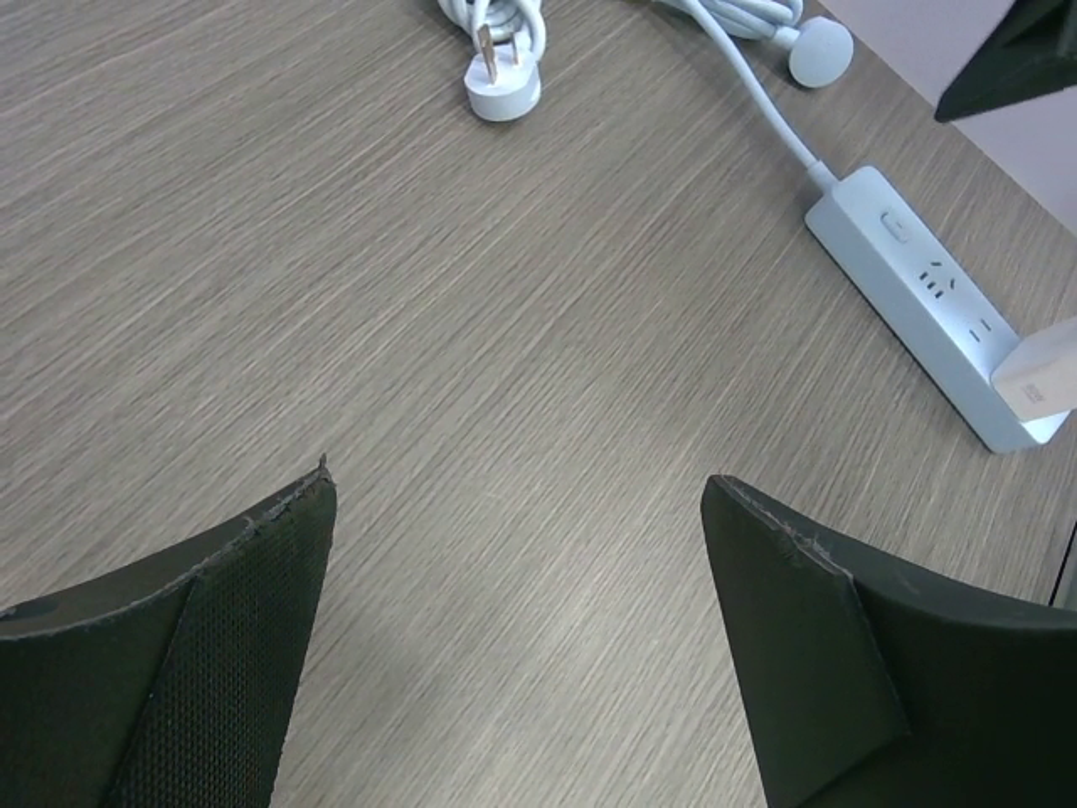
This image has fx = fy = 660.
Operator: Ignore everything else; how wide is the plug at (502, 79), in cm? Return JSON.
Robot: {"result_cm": 3.7}
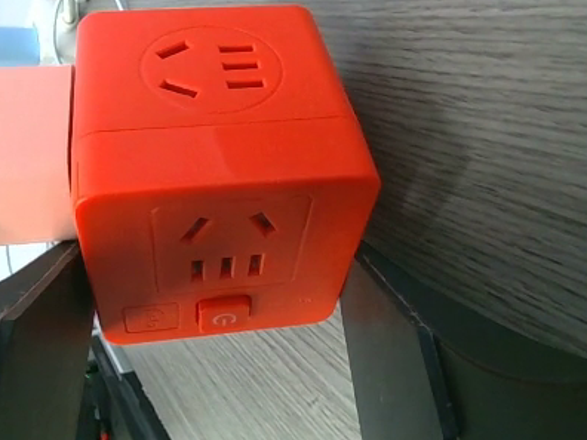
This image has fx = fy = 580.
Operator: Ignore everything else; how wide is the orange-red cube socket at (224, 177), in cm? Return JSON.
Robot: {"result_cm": 5.5}
